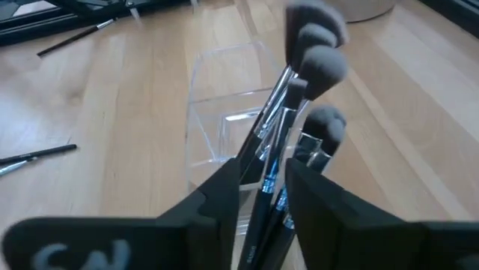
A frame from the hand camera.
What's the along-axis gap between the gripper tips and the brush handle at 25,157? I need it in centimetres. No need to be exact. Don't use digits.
seventeen centimetres
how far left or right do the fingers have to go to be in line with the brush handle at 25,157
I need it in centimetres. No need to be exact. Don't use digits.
left: twenty-seven centimetres
